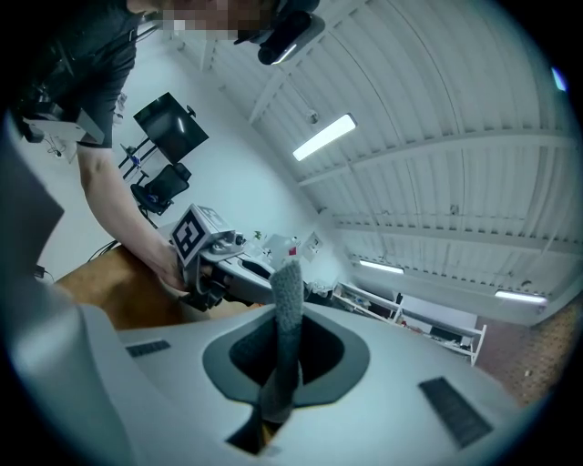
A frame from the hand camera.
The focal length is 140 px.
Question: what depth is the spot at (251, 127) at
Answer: 2.61 m.

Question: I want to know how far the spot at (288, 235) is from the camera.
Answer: 3.22 m.

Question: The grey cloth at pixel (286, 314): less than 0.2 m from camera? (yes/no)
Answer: Yes.

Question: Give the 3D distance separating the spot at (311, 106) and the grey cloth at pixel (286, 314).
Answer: 2.60 m.

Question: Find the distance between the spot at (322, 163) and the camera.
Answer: 2.56 m.

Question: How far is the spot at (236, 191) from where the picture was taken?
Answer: 2.55 m.

